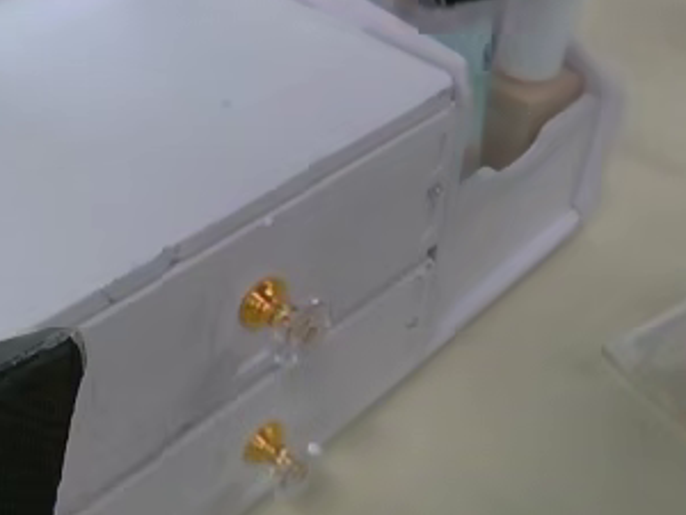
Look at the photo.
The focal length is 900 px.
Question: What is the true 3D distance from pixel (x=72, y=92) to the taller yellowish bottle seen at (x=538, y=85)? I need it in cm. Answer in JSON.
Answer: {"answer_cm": 17.4}

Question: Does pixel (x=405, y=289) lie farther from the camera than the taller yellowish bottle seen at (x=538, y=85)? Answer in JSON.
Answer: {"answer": false}

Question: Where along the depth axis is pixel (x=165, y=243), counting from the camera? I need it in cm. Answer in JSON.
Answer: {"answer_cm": 19.0}

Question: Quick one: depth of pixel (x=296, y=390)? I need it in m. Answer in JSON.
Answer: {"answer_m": 0.255}

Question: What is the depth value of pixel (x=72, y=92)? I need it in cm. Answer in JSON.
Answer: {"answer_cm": 23.3}

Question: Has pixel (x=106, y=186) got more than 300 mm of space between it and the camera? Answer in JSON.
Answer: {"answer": false}

